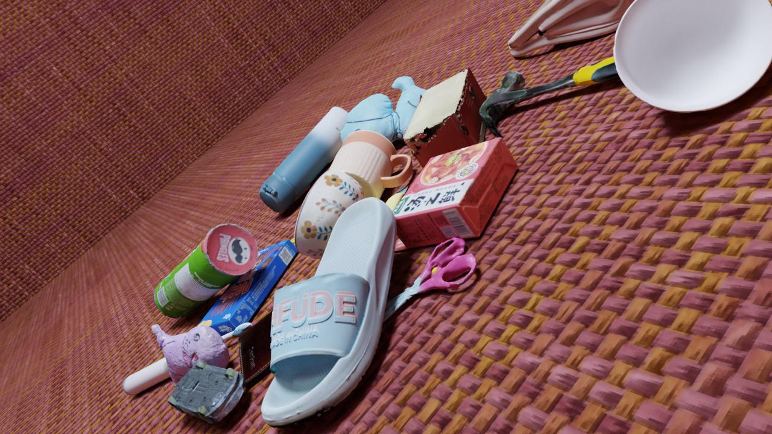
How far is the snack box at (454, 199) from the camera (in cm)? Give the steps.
Opposite edges: (393, 211), (514, 175)
Real size across the view ≈ 13.7 cm
Apparent size = √((514 - 393)² + (211 - 175)²) = 126 px
Focal length ≈ 550 px
Depth = focal length × real size / apparent size = 550 × 13.7 / 126 = 59.8 cm
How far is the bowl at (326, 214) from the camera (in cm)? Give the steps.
Opposite edges: (351, 176), (297, 250)
Real size across the view ≈ 11.1 cm
Apparent size = √((351 - 297)² + (250 - 176)²) = 92 px
Depth = focal length × real size / apparent size = 550 × 11.1 / 92 = 66.4 cm
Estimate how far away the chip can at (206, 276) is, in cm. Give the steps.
Opposite edges: (155, 303), (252, 234)
Real size across the view ≈ 17.1 cm
Apparent size = √((252 - 155)² + (303 - 234)²) = 119 px
Depth = focal length × real size / apparent size = 550 × 17.1 / 119 = 79.0 cm
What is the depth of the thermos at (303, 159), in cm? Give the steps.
Opposite edges: (348, 112), (264, 203)
Real size across the view ≈ 22.3 cm
Apparent size = √((348 - 264)² + (203 - 112)²) = 124 px
Depth = focal length × real size / apparent size = 550 × 22.3 / 124 = 98.9 cm
